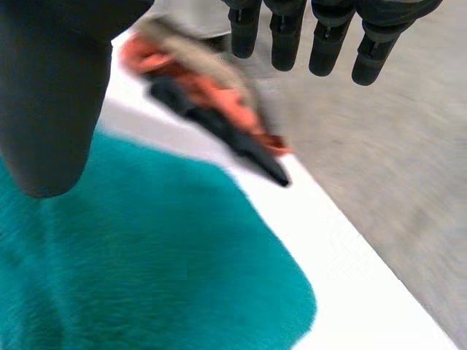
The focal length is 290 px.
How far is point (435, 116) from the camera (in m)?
0.553
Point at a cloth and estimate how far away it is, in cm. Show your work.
Pixel: (141, 56)
Opposite edges: (123, 45), (279, 137)
Size in the image = sqrt((279 - 123)^2 + (137 - 45)^2) = 181 px
True size: about 30.2 cm
Distance from the camera = focal length * true size / size in the image = 290 * 30.2 / 181 = 48.4 cm
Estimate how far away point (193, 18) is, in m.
0.475
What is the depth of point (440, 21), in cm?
57.4
